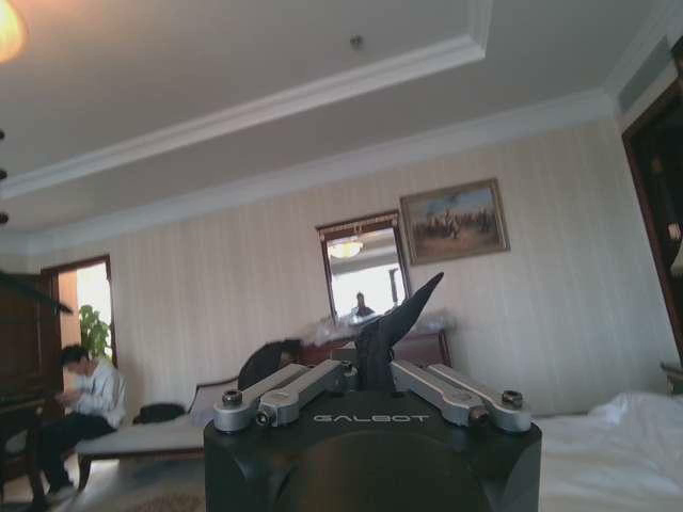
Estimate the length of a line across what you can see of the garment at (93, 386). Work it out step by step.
Real size ≈ 43.5 cm
Endpoints: (76, 379), (124, 400)
Size in the image = √((124 − 76)² + (400 − 379)²) = 52 px
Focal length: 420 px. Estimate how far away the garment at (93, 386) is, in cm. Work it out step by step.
Depth = focal length × real size / size in the image = 420 × 43.5 / 52 = 351.3 cm
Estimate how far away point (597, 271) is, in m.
3.195
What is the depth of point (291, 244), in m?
3.916
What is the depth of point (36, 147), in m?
3.095
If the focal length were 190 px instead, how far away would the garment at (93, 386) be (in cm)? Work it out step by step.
Depth = focal length × real size / size in the image = 190 × 43.5 / 52 = 158.9 cm
